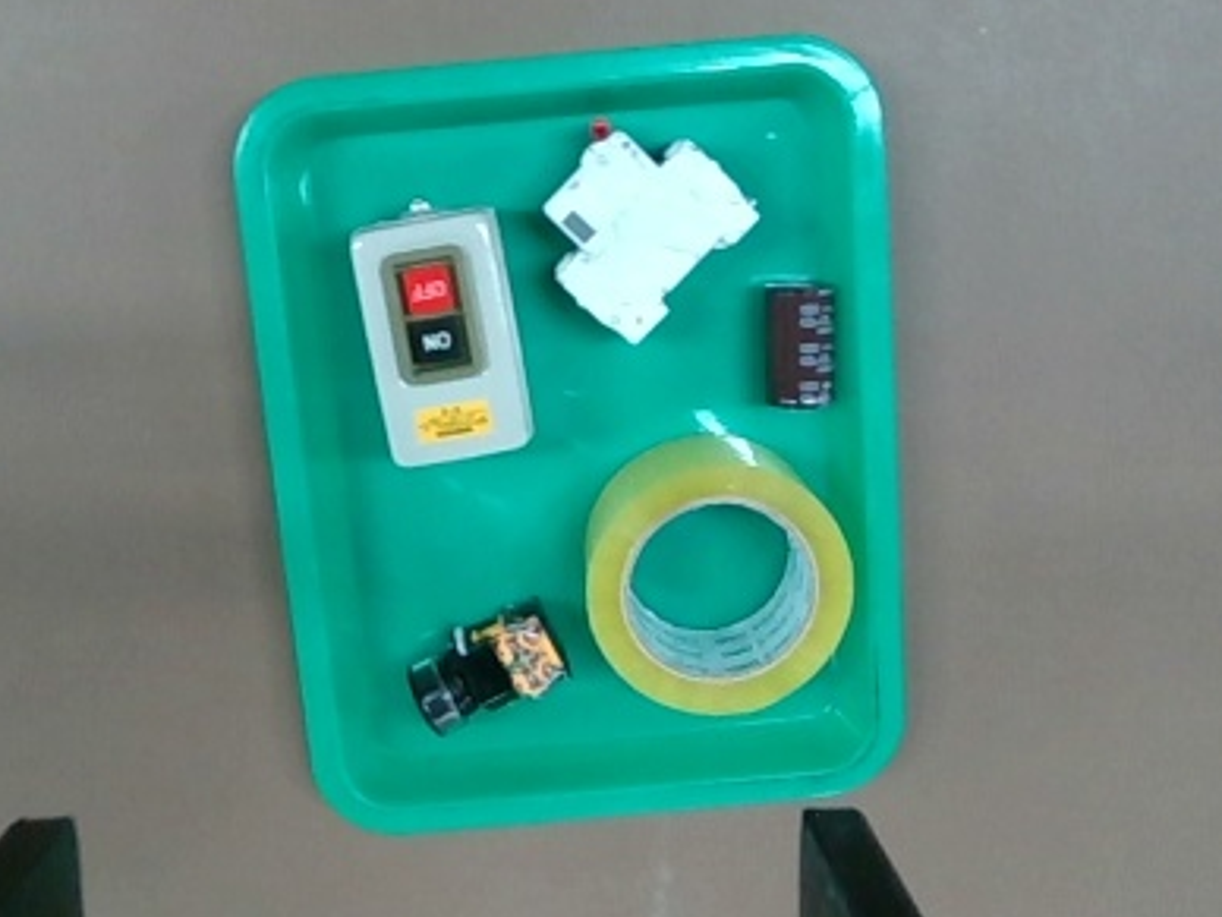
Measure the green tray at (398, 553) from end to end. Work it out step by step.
Actual size ~ 32.9 cm
Edges: (550, 59), (615, 816)
Size in pixels = sqrt((615 - 550)**2 + (816 - 59)**2) = 760 px
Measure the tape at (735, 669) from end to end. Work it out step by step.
Actual size ~ 11.7 cm
Edges: (719, 436), (719, 713)
Size in pixels = 713 - 436 = 277 px
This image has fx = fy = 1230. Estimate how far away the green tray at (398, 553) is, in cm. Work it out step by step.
Depth = focal length * actual size / size in pixels = 1230 * 32.9 / 760 = 53.2 cm
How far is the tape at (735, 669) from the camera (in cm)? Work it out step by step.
Depth = focal length * actual size / size in pixels = 1230 * 11.7 / 277 = 52.0 cm
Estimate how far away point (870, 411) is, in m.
0.509
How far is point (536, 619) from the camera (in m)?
0.531
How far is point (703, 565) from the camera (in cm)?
55.1
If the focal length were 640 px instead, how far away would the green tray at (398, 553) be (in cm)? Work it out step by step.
Depth = focal length * actual size / size in pixels = 640 * 32.9 / 760 = 27.7 cm
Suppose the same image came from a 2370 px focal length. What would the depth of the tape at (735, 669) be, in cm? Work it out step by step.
Depth = focal length * actual size / size in pixels = 2370 * 11.7 / 277 = 100.1 cm
